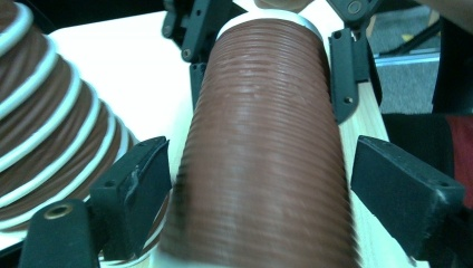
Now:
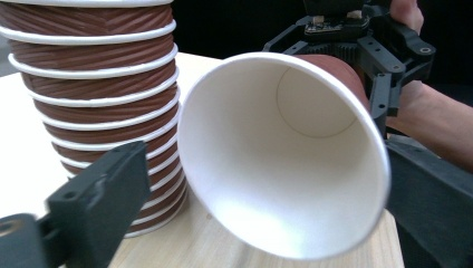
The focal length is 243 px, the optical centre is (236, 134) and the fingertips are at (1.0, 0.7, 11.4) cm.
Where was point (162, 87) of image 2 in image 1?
[80, 138]
